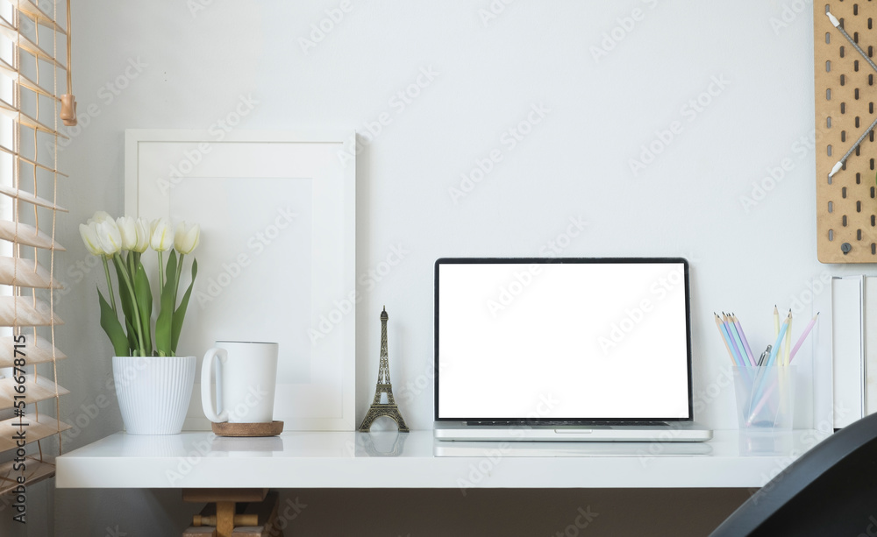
[request] What would you say the width of the white ribbed vase is, in feet? Tell me briefly.
[reply] The estimated width of the white ribbed vase is 0.3 ft.
[request] What would you say the width of the white ceramic mug is, in feet? Tell me briefly.
[reply] The estimated width of the white ceramic mug is 0.4 ft.
[request] What would you say the width of the laptop is, in feet? Tell me briefly.
[reply] The estimated width of the laptop is 1.2 ft.
[request] What would you say the width of the empty frame mat is, in feet? Tell me briefly.
[reply] The estimated width of the empty frame mat is 0.9 ft.
